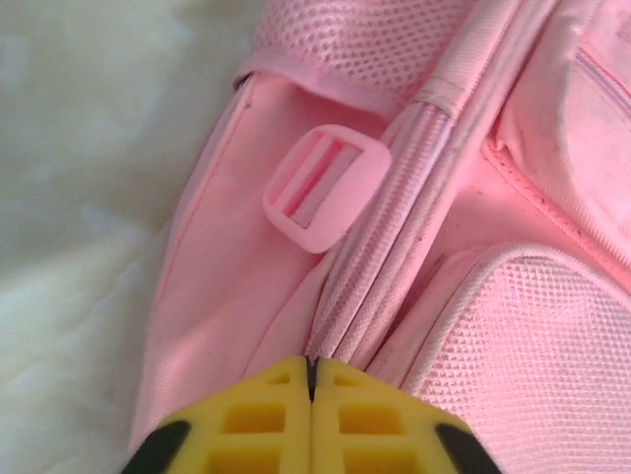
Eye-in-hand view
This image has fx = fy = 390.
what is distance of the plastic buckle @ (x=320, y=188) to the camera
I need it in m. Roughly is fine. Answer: The plastic buckle @ (x=320, y=188) appears at a camera distance of 0.10 metres.
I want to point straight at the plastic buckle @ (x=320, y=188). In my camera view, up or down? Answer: In the camera picture, the jaws need to travel toward the plastic buckle @ (x=320, y=188) by going up.
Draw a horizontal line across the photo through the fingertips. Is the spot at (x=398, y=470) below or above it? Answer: In the photo, the spot at (x=398, y=470) is below the fingertips.
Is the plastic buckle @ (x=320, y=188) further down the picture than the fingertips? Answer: No.
